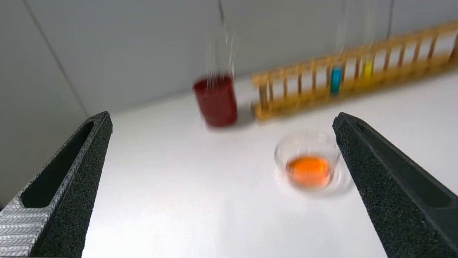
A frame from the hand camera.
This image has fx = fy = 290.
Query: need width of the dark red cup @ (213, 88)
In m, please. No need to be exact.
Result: 0.07 m
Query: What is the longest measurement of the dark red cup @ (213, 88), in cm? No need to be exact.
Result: 10 cm
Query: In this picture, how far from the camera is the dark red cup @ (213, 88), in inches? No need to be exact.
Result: 23 in
